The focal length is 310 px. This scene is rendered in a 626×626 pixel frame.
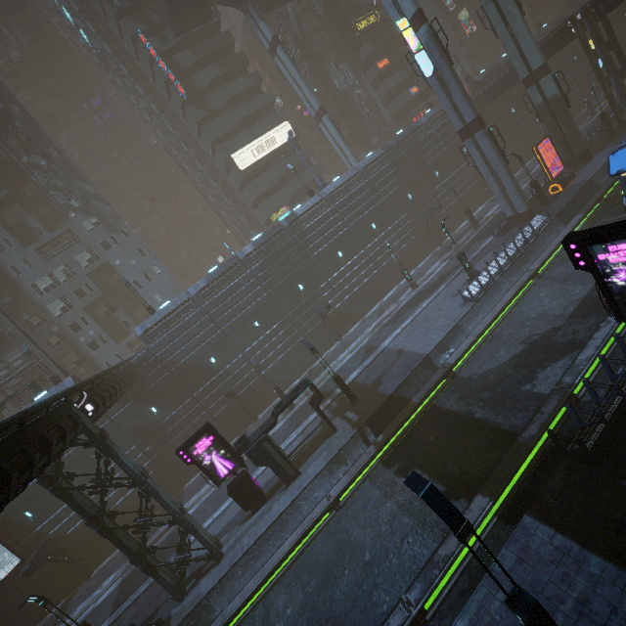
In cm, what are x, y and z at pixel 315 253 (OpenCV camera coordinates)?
(27, -644, 3406)

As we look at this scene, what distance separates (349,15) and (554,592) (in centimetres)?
6562

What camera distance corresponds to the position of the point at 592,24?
29.8 meters

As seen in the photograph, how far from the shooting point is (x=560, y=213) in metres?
25.8

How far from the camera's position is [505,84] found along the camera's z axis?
37781mm

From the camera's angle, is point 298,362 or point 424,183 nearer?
point 298,362

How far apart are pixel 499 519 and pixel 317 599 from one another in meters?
8.19

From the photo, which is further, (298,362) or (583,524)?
(298,362)

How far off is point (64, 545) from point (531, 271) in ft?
139

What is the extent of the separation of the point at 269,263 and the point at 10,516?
29.9 metres

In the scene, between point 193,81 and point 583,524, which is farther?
point 193,81

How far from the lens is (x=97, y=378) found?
810 inches

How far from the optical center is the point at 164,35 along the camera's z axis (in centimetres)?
4034

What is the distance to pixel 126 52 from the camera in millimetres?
43406

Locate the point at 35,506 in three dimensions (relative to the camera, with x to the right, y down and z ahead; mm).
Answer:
(-22550, 15709, 25453)

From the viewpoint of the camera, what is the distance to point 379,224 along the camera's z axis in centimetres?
3709

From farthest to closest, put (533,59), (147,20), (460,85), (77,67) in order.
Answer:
(77,67) → (147,20) → (533,59) → (460,85)

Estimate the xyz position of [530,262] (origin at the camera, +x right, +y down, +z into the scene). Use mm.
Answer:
(16459, -3810, 23672)

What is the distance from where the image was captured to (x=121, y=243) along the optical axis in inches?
1590

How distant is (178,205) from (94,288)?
111 ft

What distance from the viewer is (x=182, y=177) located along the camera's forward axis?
64.9 m

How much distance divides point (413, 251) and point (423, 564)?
32.9 m

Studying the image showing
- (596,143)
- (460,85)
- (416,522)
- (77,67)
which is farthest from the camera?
(77,67)
